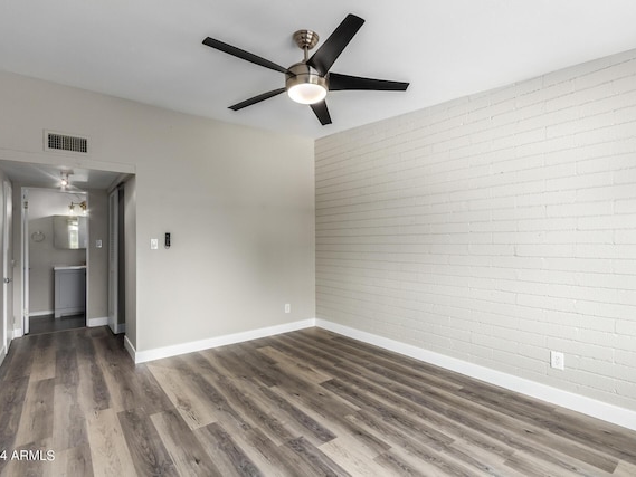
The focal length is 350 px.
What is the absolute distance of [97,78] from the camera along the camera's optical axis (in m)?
3.26

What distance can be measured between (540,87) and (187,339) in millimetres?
4393

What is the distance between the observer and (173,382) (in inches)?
132

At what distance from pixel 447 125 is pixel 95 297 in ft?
18.2

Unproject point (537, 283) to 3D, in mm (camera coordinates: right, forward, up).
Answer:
(1862, 2897, -380)

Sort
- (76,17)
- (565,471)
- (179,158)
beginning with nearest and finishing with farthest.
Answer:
1. (565,471)
2. (76,17)
3. (179,158)

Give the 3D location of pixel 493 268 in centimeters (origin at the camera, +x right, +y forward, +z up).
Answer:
(163, 319, -28)

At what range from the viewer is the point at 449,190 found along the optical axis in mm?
3528

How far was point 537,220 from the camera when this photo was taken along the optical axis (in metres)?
2.89

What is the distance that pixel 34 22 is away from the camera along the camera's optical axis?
7.95 ft

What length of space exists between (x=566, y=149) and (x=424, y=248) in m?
1.58

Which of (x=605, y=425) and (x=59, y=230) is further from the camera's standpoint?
(x=59, y=230)

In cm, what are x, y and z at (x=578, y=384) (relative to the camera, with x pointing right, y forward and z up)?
(205, 267, -115)

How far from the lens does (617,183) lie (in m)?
2.47

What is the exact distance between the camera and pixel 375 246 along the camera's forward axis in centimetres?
438

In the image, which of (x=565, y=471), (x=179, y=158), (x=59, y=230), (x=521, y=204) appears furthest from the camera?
(x=59, y=230)

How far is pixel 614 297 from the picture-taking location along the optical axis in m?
2.49

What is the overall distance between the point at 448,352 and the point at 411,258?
1054 mm

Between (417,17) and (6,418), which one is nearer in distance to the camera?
(417,17)

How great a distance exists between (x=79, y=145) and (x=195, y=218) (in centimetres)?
129

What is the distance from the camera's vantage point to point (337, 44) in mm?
2054

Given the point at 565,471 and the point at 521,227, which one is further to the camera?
the point at 521,227

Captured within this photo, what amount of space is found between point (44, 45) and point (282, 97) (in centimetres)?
190
